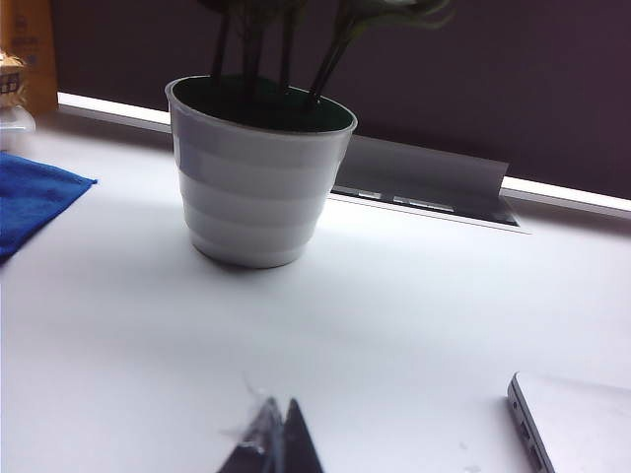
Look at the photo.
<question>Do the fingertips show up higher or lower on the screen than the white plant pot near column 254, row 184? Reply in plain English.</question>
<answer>The fingertips are lower in the picture.</answer>
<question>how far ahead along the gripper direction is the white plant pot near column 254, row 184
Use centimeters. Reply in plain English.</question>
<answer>Counting only the direction the gripper points, the white plant pot near column 254, row 184 is ahead of the jaw tips by 25.3 centimeters.</answer>
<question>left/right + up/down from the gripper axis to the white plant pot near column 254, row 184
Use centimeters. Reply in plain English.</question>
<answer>To center the white plant pot near column 254, row 184 on the tool axis, the gripper moves 4.6 centimeters left and 5.1 centimeters down.</answer>
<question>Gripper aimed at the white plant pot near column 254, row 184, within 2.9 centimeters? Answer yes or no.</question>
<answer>no</answer>
